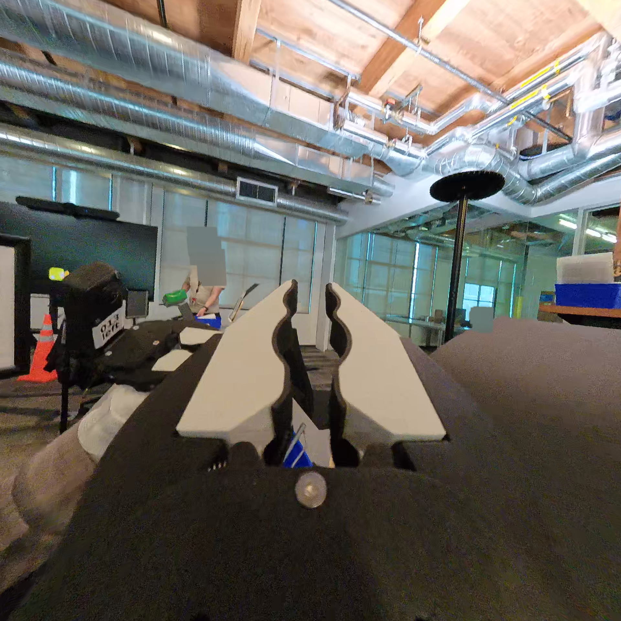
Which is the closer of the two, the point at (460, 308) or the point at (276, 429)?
Going with the point at (276, 429).

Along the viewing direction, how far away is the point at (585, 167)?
99.6 inches or so.

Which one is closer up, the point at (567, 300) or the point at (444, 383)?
It looks like the point at (444, 383) is nearer.

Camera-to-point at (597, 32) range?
I'd estimate 78.4 inches.

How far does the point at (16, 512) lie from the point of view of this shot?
I'd say 10.3 inches.

